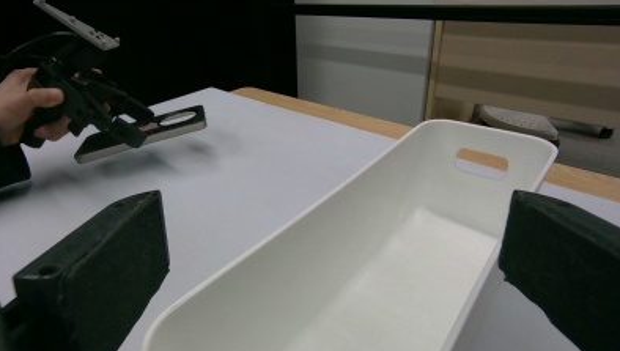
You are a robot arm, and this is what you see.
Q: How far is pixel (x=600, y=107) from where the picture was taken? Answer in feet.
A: 3.9
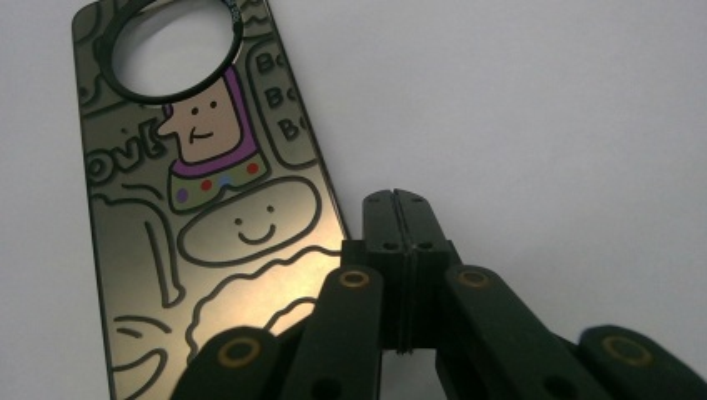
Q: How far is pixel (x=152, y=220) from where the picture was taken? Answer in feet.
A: 0.4
